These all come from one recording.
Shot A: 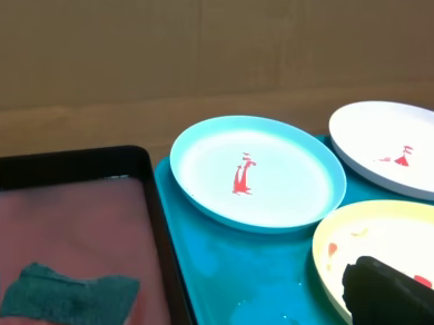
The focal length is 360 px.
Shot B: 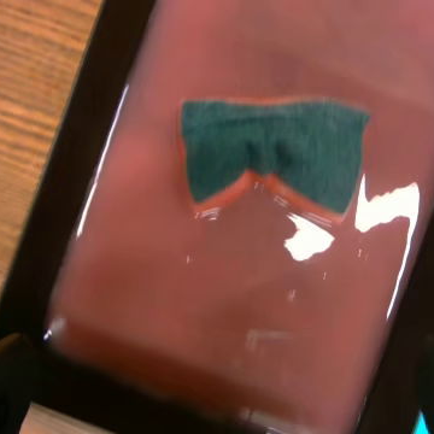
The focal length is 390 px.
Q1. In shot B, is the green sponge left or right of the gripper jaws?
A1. right

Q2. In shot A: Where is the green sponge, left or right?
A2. left

